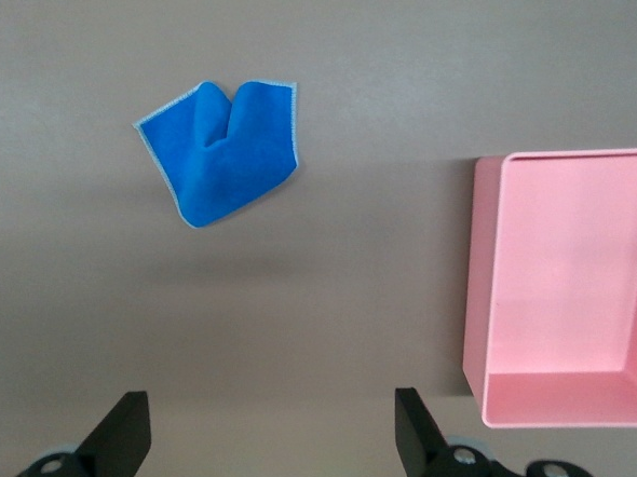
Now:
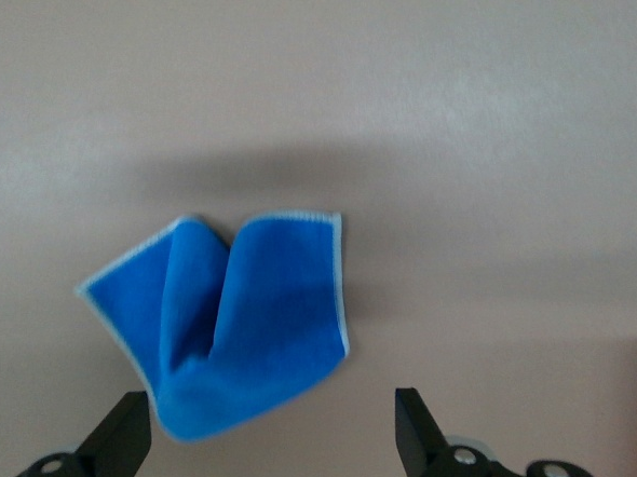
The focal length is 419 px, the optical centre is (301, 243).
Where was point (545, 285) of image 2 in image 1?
[405, 126]
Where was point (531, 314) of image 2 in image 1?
[398, 143]
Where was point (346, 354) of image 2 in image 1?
[296, 167]
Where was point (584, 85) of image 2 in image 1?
[423, 16]
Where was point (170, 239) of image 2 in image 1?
[195, 94]
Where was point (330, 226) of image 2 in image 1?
[290, 88]
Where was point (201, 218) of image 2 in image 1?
[214, 82]
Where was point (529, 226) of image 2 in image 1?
[396, 92]
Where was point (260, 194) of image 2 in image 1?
[251, 69]
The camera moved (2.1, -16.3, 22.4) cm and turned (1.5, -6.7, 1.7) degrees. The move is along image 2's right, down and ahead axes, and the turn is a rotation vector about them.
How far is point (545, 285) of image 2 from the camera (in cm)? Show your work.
In image 1: (405, 126)
Lens distortion: small
Without the rotation = (405, 126) rotated by (-1.5, 6.7, -1.7) degrees = (454, 130)
Shift in y = 130 − 285 = -155 px
Pixels from centre = 130 − 243 = -113 px
Depth = (focal length × move down − pixels from centre × move ahead) / shift = (419 × (-16.3) − (-113) × 22.4) / (-155) = (-6829.7 − (-2531.2)) / (-155) = -4298.5 / (-155) = 27.7 cm
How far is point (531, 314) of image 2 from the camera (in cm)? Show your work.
In image 1: (398, 143)
Lens distortion: small
Without the rotation = (398, 143) rotated by (-1.5, 6.7, -1.7) degrees = (448, 148)
Shift in y = 148 − 314 = -166 px
Pixels from centre = 148 − 243 = -95 px
Depth = (focal length × move down − pixels from centre × move ahead) / shift = (419 × (-16.3) − (-95) × 22.4) / (-166) = (-6829.7 − (-2128)) / (-166) = -4701.7 / (-166) = 28.3 cm
